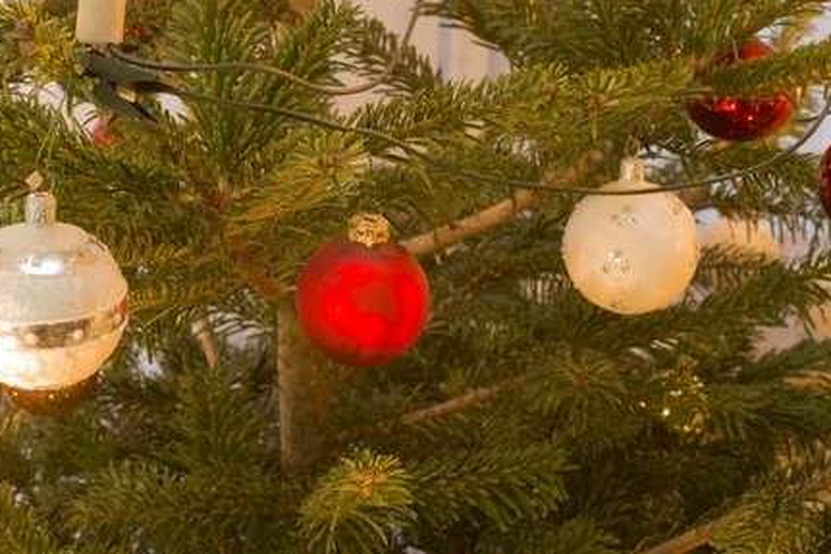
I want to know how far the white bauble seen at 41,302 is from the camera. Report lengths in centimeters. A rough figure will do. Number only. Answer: 78
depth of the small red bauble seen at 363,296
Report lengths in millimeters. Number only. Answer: 869
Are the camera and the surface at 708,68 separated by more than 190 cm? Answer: No
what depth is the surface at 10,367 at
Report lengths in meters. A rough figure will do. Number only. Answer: 0.80
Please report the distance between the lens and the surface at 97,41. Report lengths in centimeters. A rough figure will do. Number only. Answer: 72
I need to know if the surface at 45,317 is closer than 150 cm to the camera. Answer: Yes
